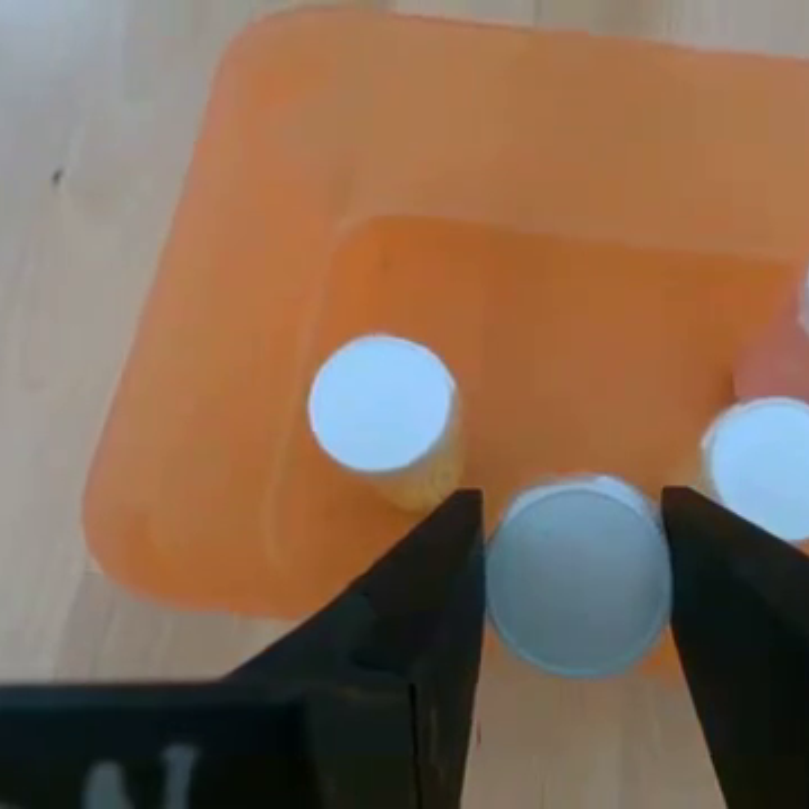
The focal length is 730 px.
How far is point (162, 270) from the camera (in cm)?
20.9
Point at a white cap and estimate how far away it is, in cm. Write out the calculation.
Pixel: (578, 562)
Endpoints: (578, 479), (578, 675)
Apparent size = 675 - 479 = 196 px
Real size ~ 2.5 cm
Depth = focal length * real size / apparent size = 730 * 2.5 / 196 = 9.3 cm
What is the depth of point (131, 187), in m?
0.218
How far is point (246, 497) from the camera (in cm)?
18.9
